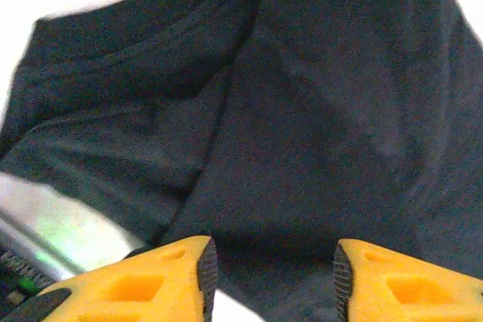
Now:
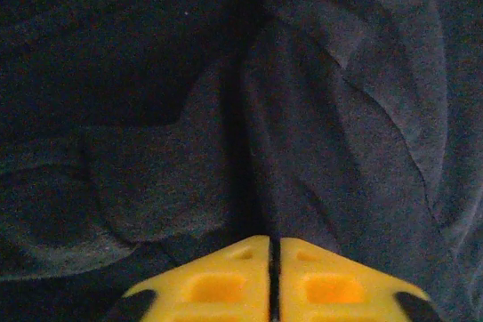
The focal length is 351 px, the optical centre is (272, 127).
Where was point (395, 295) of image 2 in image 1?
on the gripper
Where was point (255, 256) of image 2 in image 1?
on the gripper
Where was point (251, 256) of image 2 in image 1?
on the gripper
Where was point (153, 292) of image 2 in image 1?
on the gripper
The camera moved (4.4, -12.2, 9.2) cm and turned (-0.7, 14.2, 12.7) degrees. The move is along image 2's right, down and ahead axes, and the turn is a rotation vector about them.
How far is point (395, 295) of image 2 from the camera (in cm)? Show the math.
In image 1: it moves with the camera, so can't triangulate
Depth ≈ 6.3 cm
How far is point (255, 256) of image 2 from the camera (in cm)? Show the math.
In image 1: it moves with the camera, so can't triangulate
Depth ≈ 7.9 cm
